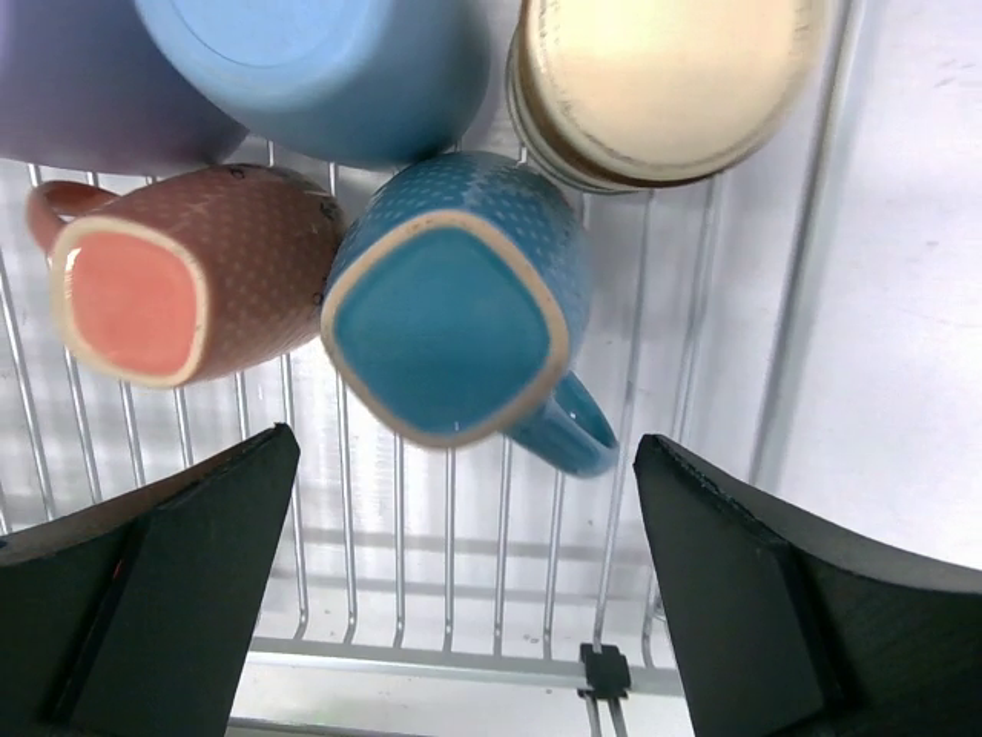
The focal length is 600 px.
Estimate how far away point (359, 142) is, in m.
0.144
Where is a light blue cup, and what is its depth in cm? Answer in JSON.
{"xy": [454, 313], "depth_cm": 13.1}
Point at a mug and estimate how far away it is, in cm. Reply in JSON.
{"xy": [189, 277], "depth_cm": 14.7}
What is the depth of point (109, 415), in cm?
31.0
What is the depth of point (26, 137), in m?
0.129
